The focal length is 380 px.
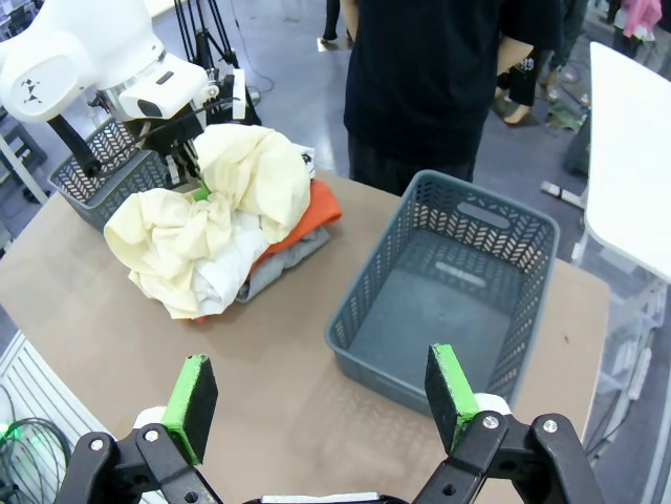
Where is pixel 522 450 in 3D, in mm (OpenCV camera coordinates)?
(50, 50, 85)

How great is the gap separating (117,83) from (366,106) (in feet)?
2.02

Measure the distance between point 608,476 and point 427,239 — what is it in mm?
1358

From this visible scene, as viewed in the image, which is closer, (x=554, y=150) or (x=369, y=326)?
(x=369, y=326)

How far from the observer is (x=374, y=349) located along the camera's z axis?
0.53m

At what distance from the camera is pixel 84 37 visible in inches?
9.99

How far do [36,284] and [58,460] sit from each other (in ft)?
1.21

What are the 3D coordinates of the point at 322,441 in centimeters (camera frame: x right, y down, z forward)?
(-1.7, 23.5, 46.3)

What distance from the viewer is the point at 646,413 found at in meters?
1.16

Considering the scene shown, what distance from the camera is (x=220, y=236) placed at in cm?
48.2

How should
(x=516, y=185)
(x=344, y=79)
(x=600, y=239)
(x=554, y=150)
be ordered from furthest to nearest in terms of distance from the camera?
1. (x=344, y=79)
2. (x=554, y=150)
3. (x=516, y=185)
4. (x=600, y=239)

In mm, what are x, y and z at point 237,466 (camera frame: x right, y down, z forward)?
(-130, 273, 447)

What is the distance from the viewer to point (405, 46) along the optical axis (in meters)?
0.64

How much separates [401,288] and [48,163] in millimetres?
2955

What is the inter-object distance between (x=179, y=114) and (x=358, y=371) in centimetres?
35.5

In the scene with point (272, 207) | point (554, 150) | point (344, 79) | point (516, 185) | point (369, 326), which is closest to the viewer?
point (272, 207)

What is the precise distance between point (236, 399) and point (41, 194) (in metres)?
2.28

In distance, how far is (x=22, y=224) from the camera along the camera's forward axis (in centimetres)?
193.2

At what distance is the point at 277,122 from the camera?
221.9 cm

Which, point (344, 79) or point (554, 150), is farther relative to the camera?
point (344, 79)

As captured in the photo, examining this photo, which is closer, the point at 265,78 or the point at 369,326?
the point at 369,326

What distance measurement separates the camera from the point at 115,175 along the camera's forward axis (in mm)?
763

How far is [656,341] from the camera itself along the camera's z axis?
1.32 meters
